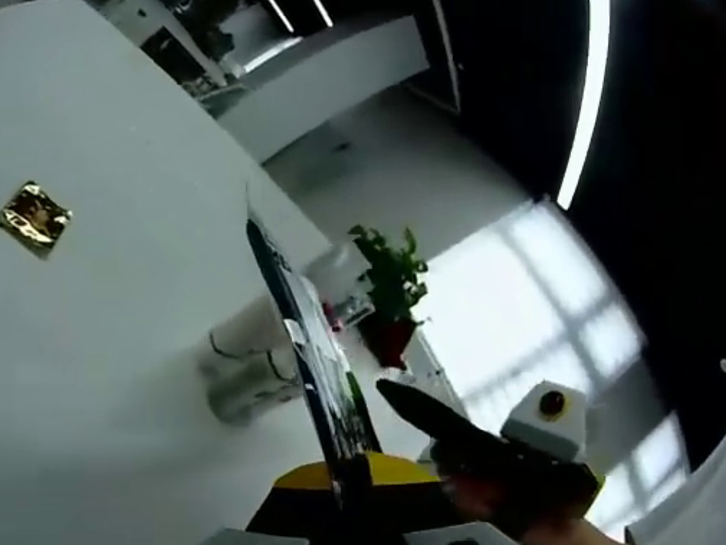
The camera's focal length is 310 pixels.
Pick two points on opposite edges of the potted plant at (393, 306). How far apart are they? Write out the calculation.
True span ≈ 46.5 cm
Edge pixels: (387, 240), (399, 366)
Span in pixels = √((399 − 387)² + (366 − 240)²) = 127 px
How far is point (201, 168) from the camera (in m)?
0.533
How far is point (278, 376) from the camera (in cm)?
24.0
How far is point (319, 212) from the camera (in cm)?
307.4
